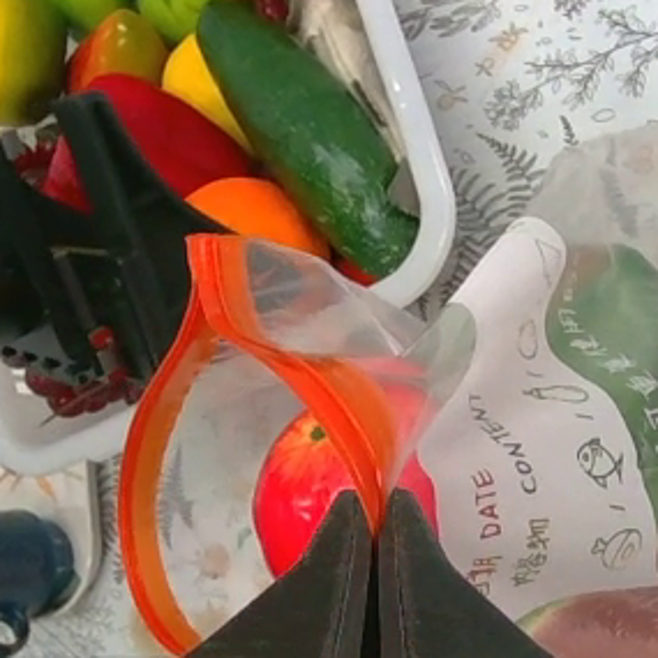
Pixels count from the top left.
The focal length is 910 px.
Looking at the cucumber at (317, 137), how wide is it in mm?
45 mm
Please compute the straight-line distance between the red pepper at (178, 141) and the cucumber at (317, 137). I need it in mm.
Somewhere around 81 mm.
